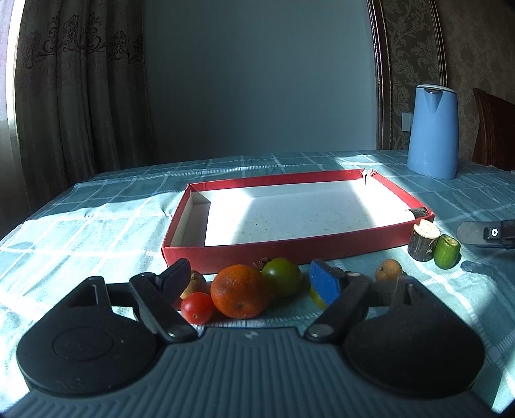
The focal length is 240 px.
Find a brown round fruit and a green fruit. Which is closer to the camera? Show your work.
Brown round fruit: at (240, 291), depth ≈ 15.8 cm
Green fruit: at (283, 276), depth ≈ 18.3 cm
Compare the depths: 15.8 < 18.3
Closer: brown round fruit
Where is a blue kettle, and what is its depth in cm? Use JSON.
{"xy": [433, 141], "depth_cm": 43.9}
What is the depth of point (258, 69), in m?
1.070
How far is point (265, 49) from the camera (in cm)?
102.2
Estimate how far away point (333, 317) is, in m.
0.067
